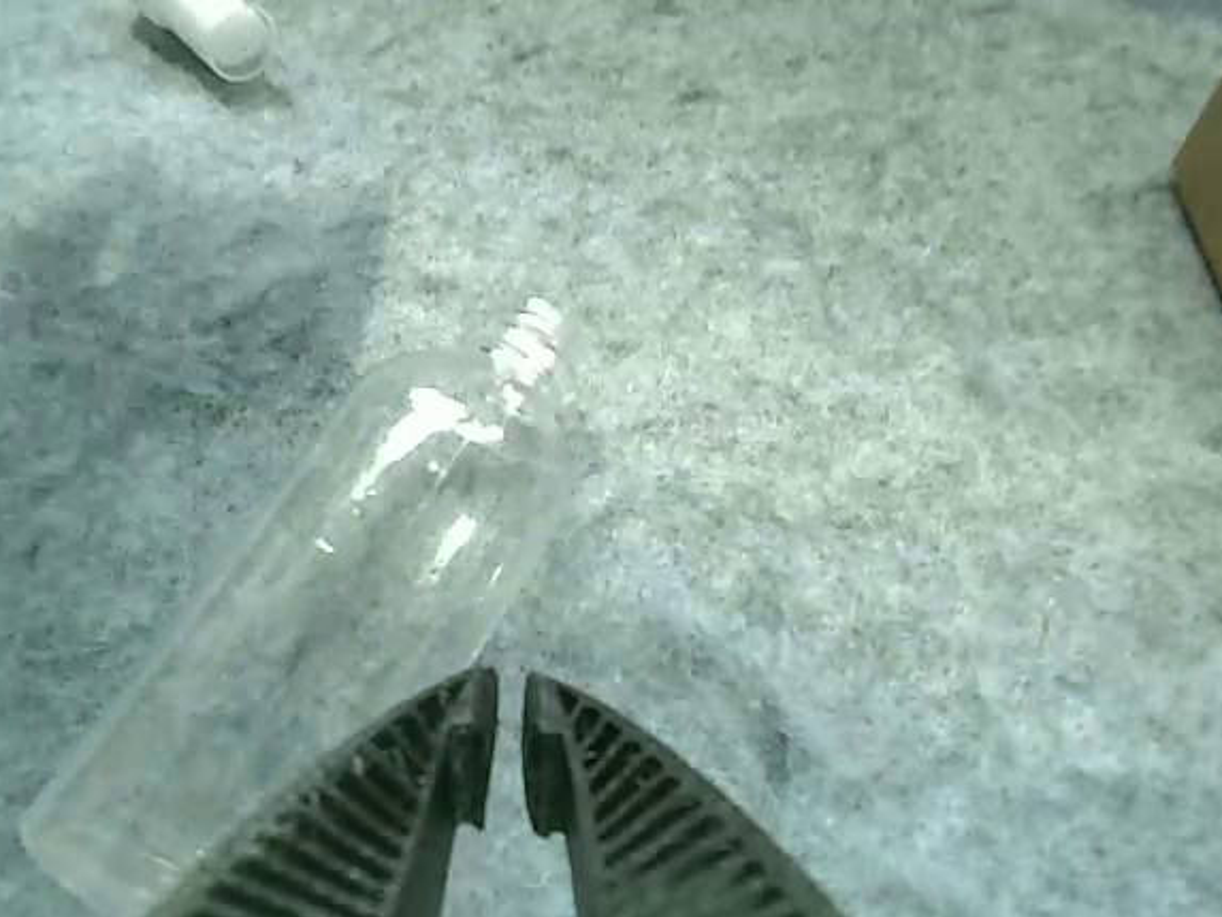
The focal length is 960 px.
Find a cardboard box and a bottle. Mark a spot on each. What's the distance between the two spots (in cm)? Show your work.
Cardboard box: pixel (1206, 165), depth: about 18.5 cm
Bottle: pixel (406, 534), depth: about 17.7 cm
Offset in the image plane: about 16.8 cm
Depth offset = 18.5 - 17.7 = 0.8 cm
Total distance = sqrt(offset in the image plane^2 + depth offset^2) = sqrt(16.8^2 + 0.8^2) = 16.8 cm
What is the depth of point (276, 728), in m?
0.168
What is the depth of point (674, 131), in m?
0.212
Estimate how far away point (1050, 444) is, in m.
0.178
